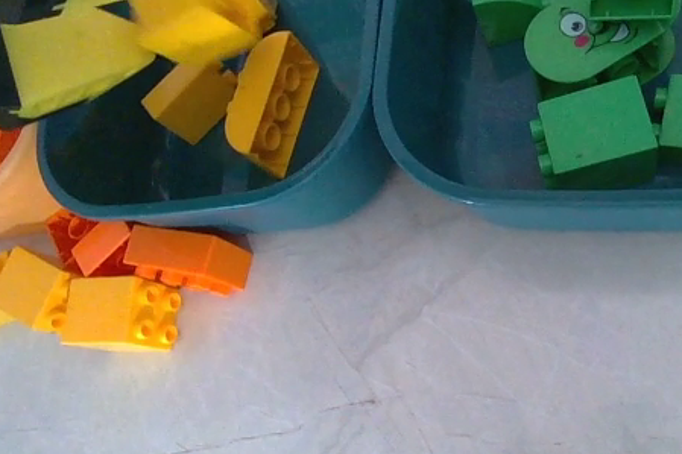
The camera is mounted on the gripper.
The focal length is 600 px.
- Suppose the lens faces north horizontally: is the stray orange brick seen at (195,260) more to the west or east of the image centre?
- West
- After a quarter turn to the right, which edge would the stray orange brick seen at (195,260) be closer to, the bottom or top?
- Top
